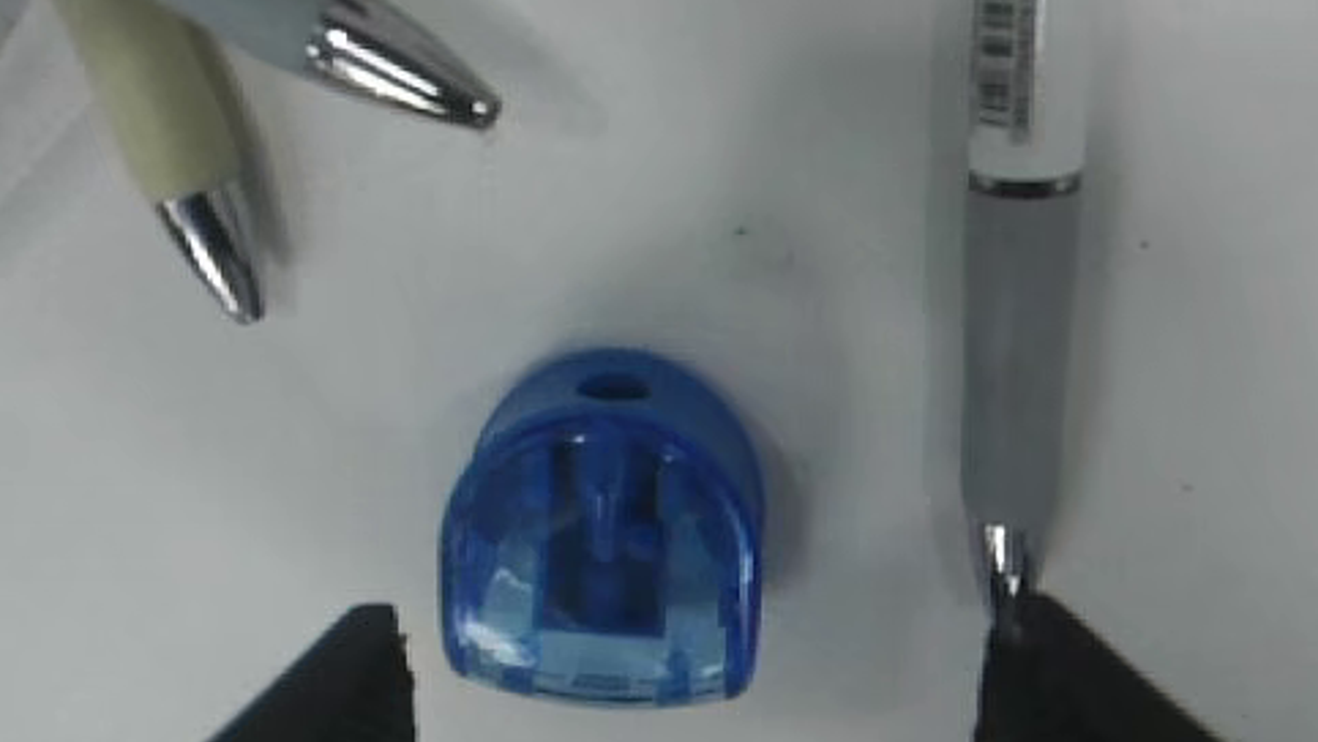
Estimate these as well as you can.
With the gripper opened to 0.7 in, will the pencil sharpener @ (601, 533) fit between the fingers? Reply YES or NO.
NO
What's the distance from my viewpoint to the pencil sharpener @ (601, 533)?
14.7 cm
